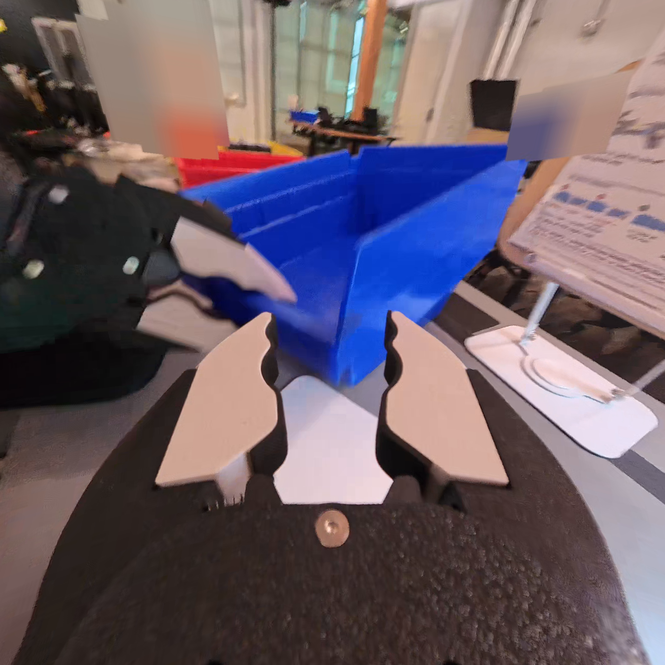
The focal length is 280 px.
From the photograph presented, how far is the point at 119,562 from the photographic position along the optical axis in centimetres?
4.9

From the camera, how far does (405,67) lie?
4686 millimetres

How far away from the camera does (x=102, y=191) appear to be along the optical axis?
0.477ft

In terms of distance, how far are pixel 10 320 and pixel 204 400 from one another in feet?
0.518

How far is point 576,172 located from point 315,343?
16.35 inches

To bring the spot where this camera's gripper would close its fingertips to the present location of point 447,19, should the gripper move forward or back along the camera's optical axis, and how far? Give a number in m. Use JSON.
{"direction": "forward", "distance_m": 3.816}

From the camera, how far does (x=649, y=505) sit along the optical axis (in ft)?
0.959

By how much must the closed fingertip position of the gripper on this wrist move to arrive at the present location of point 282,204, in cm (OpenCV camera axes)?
(-5.6, -13.5, 16.7)

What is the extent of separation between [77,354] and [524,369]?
0.601 metres

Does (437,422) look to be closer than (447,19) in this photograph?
Yes

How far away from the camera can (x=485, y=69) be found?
13.152 ft

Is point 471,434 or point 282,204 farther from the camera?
point 282,204

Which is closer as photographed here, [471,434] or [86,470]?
[471,434]

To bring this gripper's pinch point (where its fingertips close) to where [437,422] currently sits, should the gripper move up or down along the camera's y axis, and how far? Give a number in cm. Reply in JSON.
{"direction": "down", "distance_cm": 3.2}

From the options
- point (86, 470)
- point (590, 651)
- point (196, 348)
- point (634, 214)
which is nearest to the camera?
point (590, 651)

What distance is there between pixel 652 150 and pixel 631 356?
2.147 meters

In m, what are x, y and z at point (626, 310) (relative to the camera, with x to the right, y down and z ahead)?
(0.314, -0.023, 0.298)

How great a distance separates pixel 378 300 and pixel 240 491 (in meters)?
0.116

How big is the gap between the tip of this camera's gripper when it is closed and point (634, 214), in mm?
383

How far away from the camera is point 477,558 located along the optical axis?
0.046m

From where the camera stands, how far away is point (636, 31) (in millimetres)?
2896

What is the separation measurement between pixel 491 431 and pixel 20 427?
15.96 inches

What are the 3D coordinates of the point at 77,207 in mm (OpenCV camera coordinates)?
(-131, -64, 143)

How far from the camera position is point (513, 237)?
0.393 m

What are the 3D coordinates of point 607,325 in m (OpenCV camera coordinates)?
(1.688, -0.044, 1.714)

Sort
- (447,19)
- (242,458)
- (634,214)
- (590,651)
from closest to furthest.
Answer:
(590,651), (242,458), (634,214), (447,19)

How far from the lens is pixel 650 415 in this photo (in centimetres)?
38.9
